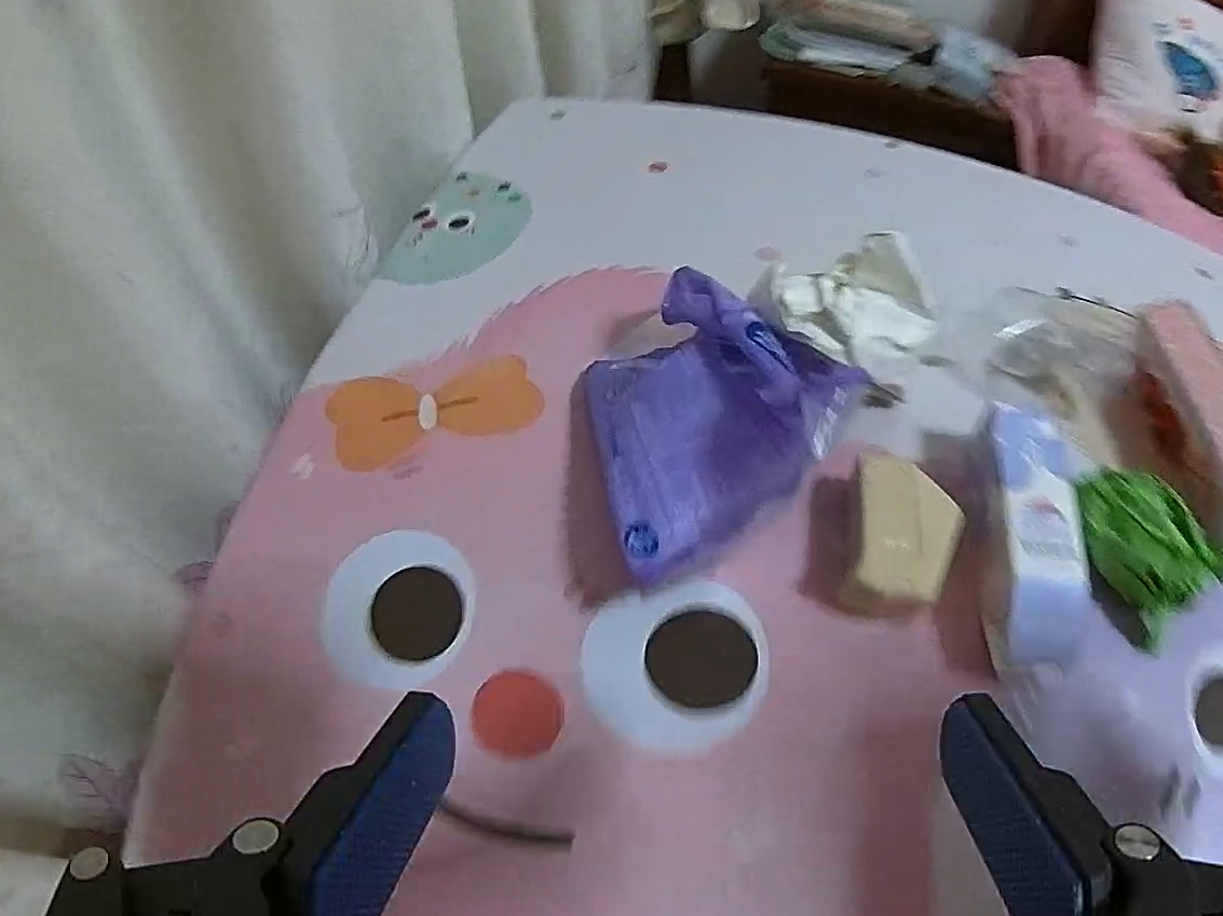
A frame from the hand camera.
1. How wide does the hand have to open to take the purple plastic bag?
9.3 centimeters
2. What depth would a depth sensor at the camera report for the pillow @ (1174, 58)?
71.5 centimeters
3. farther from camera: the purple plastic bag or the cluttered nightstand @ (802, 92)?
The cluttered nightstand
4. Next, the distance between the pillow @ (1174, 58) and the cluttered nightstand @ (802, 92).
70.7 centimeters
